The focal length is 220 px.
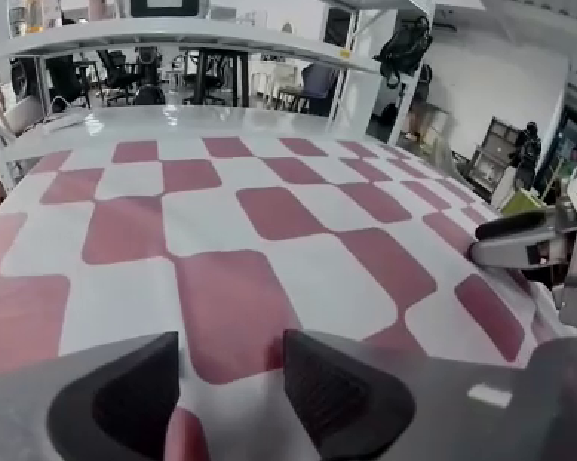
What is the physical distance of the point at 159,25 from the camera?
446 millimetres

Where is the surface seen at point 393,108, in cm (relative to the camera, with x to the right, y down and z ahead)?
(242.5, -261.3, 456.3)

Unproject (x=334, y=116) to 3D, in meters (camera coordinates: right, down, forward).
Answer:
(0.394, -0.899, 1.700)

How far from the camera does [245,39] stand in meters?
0.625

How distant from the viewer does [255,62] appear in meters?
3.849

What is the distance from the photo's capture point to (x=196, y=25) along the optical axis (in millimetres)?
504

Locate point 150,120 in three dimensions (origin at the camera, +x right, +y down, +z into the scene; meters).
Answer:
(-0.567, -0.477, 0.769)

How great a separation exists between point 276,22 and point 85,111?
4364mm

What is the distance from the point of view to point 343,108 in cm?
163.2

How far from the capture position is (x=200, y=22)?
0.503m

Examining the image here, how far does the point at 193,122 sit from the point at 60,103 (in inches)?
59.74

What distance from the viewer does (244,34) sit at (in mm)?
598

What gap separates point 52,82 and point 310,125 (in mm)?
1984

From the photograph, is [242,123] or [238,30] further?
[242,123]

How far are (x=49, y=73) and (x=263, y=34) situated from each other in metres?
1.772

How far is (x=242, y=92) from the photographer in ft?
5.385

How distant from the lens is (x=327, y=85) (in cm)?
217.3

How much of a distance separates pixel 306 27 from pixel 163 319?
4.425m

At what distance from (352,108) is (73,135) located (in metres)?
1.744
